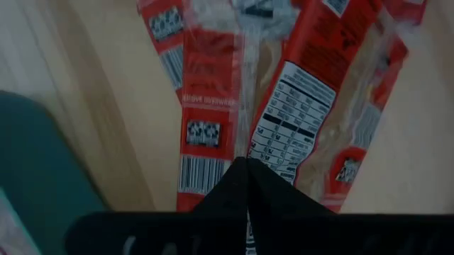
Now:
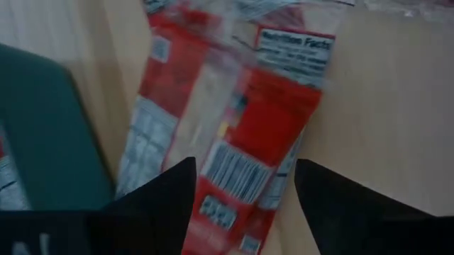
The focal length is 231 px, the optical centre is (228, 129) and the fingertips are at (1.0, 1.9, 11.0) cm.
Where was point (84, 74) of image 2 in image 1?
[66, 109]
